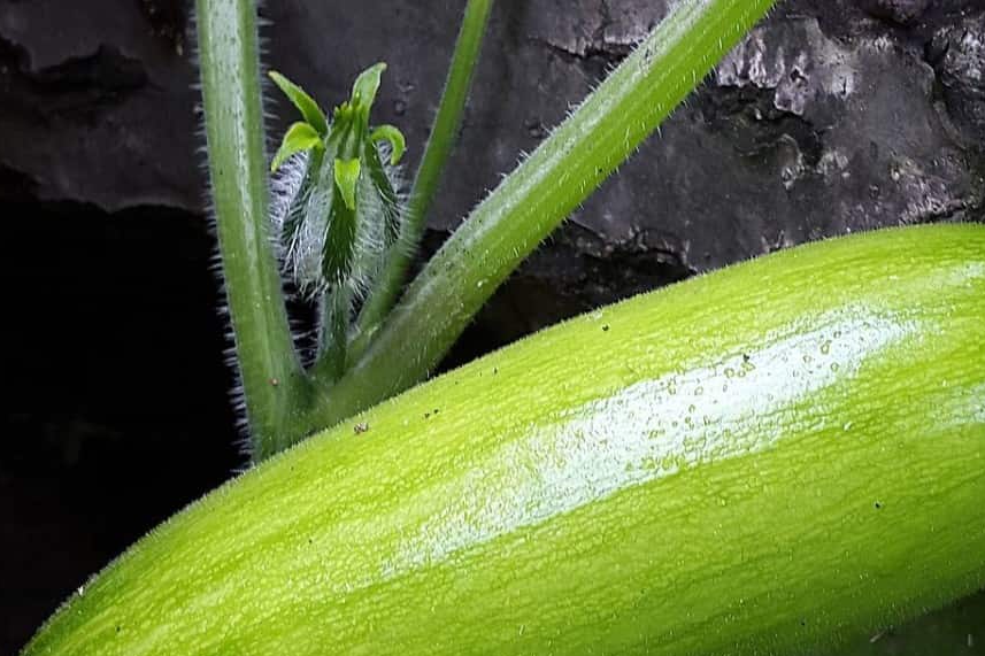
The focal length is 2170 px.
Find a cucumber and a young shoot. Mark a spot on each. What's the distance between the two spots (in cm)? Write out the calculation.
Cucumber: pixel (593, 532), depth ≈ 34.3 cm
Young shoot: pixel (338, 202), depth ≈ 37.7 cm
Gap across the image ≈ 7.2 cm
Depth gap = 37.7 - 34.3 = 3.4 cm
Total distance = √(gap across the image² + depth gap²) = √(7.2² + 3.4²) = 8.0 cm
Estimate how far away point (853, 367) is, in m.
0.346
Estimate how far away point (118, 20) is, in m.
0.452
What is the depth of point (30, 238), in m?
0.487
